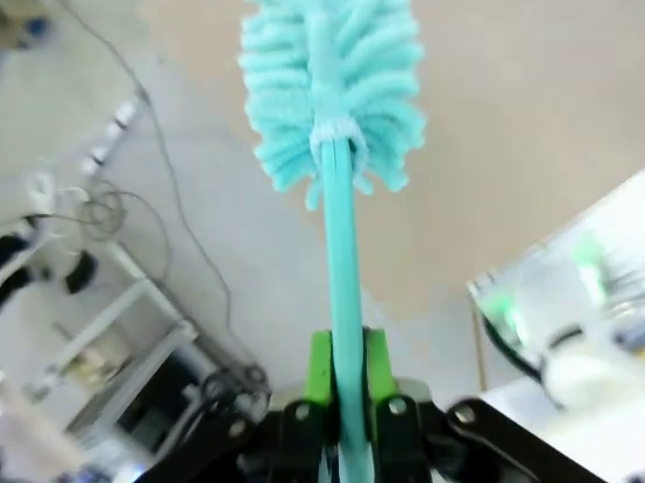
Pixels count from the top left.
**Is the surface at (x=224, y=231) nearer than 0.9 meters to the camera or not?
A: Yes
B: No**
B

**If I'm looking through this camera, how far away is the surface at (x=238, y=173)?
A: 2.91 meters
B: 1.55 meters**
B

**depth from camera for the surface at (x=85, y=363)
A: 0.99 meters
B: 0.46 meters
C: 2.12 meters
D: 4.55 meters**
C

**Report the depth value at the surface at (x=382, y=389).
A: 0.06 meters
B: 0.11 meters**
B

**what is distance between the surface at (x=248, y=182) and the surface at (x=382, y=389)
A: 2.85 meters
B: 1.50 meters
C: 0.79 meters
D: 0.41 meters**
B

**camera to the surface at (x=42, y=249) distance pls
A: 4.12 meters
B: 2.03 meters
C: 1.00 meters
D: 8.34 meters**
B

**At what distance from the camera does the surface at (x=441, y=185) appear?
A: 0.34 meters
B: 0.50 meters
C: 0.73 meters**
B

